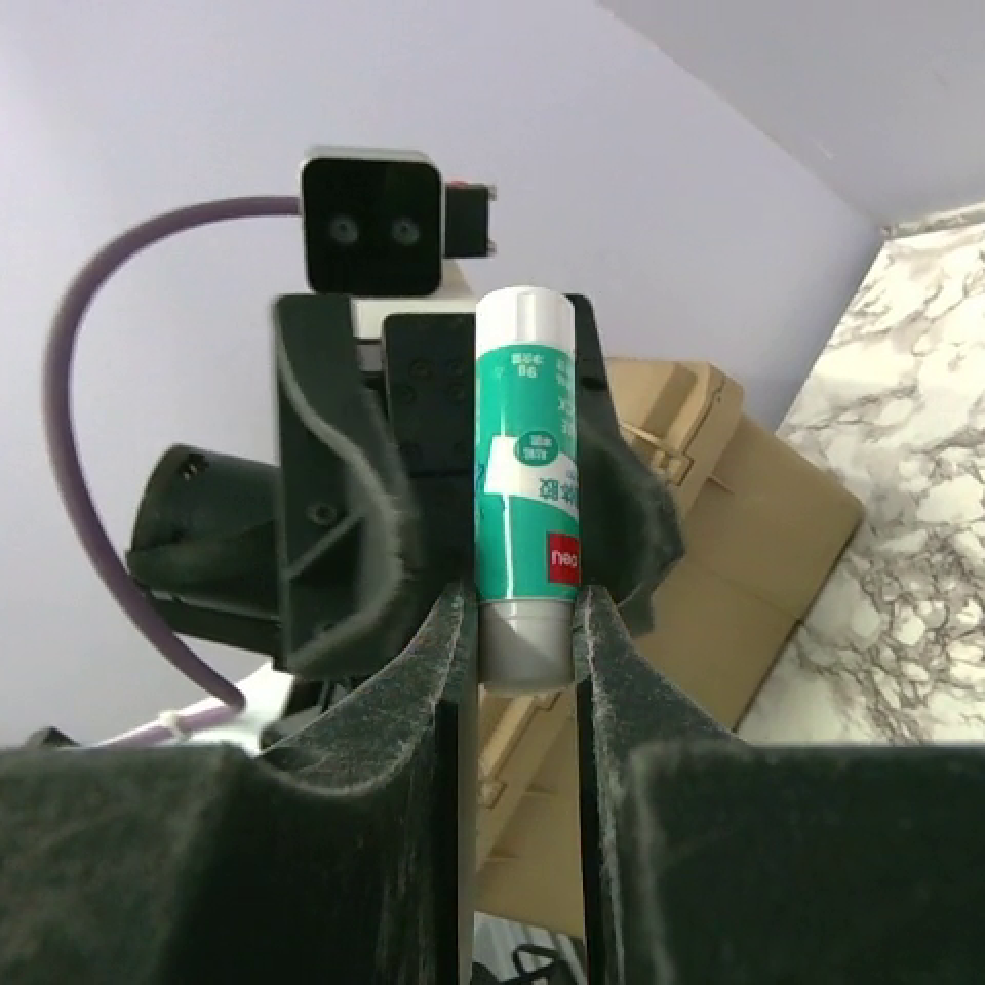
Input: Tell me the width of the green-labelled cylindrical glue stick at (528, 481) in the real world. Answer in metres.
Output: 0.018 m
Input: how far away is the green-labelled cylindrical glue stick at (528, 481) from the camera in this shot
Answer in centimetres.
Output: 14.0 cm
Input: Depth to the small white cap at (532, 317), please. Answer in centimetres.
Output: 15.0 cm
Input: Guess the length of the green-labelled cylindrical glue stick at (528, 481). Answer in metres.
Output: 0.074 m
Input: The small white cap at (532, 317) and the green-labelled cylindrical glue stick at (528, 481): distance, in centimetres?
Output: 3.2 cm
